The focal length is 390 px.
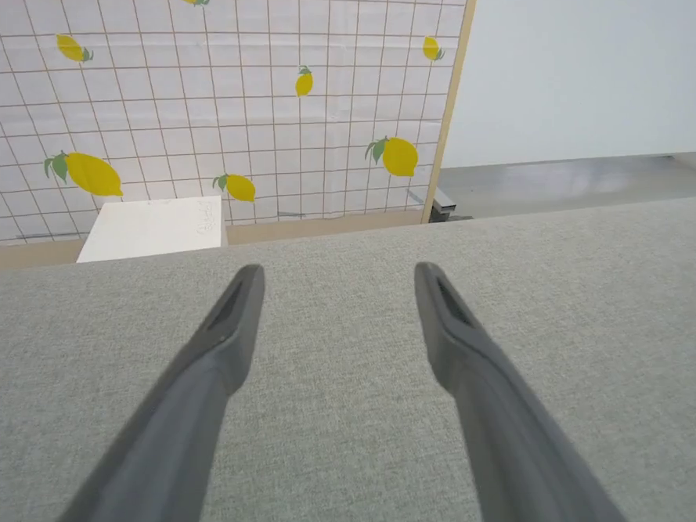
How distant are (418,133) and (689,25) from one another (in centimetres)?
91.4

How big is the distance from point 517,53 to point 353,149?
0.52 meters

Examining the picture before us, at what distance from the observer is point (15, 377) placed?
17.6 centimetres

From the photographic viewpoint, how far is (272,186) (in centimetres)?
77.5

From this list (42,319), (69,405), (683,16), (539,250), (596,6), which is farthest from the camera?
(683,16)

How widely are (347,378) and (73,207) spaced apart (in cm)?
74.5

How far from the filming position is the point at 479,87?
3.177 feet

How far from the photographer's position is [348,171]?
2.627ft

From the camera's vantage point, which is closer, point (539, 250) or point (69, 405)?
point (69, 405)

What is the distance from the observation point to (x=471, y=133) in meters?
1.05

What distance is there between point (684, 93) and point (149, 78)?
150.1 cm

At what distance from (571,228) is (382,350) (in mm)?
225

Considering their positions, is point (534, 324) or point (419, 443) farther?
point (534, 324)

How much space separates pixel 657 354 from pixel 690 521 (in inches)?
3.61

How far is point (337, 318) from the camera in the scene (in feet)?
0.72

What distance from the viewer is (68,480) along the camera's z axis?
14.1cm

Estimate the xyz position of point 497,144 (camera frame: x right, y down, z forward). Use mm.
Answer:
(425, -335, 1095)

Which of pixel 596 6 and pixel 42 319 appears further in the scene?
pixel 596 6

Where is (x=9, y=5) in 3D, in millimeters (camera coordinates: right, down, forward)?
(-485, -366, 480)

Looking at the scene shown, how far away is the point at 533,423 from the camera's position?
65 millimetres

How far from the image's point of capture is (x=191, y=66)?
1.967 feet

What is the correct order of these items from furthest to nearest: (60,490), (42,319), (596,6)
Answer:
(596,6)
(42,319)
(60,490)

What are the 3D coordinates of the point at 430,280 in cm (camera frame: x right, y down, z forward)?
(2.1, 0.5, 10.1)
